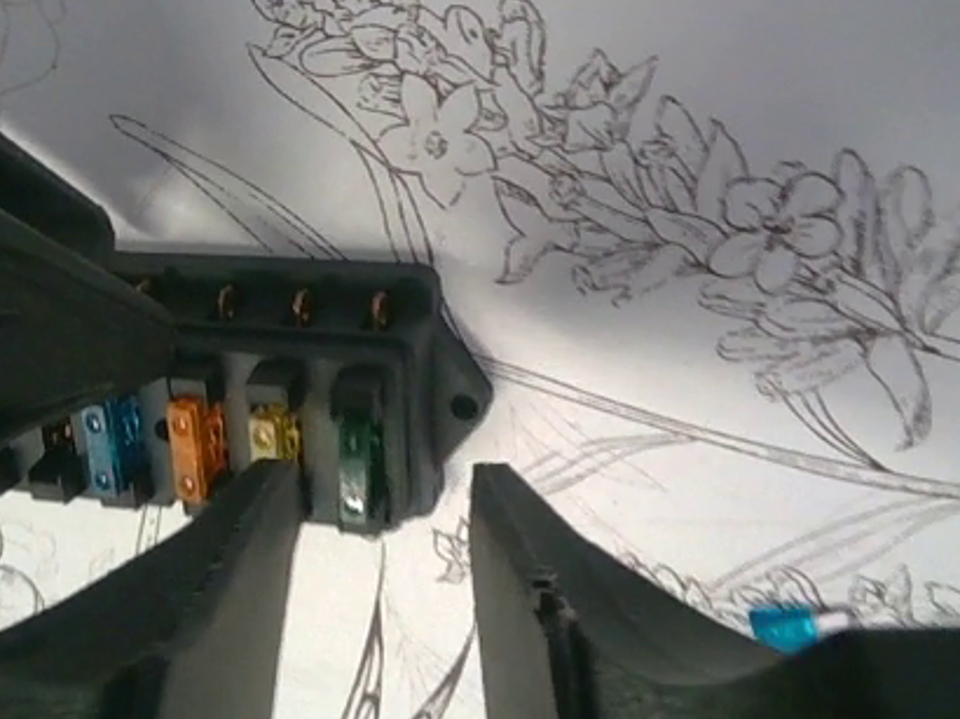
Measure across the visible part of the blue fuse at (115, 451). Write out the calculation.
True size: about 1.1 cm
Edge pixels: (87, 457), (144, 447)
Size in pixels = sqrt((144 - 87)^2 + (457 - 447)^2) = 58 px
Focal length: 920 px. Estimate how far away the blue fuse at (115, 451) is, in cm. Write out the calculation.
Distance = focal length * true size / size in pixels = 920 * 1.1 / 58 = 17.4 cm
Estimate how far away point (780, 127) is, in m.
0.153
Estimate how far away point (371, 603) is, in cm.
21.4
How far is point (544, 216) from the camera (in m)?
0.168
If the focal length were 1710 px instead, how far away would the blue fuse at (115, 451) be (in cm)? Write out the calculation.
Distance = focal length * true size / size in pixels = 1710 * 1.1 / 58 = 32.4 cm
